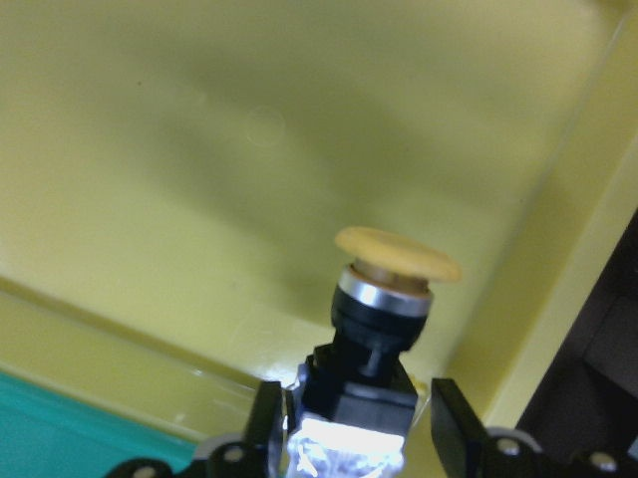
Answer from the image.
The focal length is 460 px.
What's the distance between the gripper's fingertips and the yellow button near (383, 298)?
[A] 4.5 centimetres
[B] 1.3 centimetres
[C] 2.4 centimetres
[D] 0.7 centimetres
A
